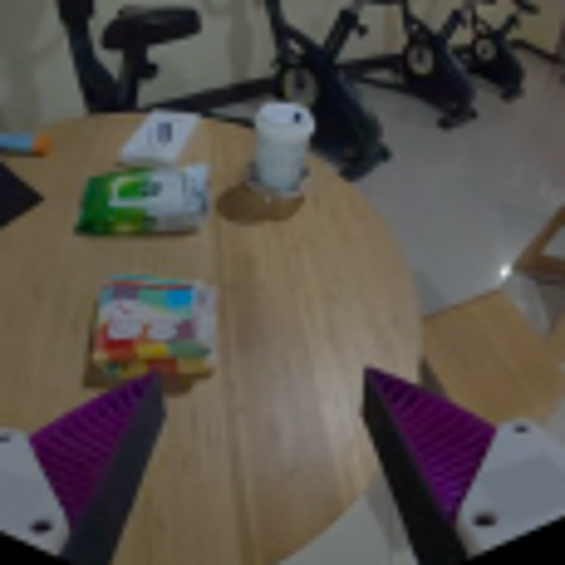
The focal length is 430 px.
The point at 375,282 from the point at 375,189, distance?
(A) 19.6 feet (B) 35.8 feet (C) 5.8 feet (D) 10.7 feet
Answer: C
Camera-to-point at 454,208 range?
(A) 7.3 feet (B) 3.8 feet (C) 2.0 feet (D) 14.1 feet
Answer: A
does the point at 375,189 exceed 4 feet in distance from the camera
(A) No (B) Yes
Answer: B
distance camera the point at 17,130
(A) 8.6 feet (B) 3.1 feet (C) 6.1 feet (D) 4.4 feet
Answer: C
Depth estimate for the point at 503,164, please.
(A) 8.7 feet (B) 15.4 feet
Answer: A
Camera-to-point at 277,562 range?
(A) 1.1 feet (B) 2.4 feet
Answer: A
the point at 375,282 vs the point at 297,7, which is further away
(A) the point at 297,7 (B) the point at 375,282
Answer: A
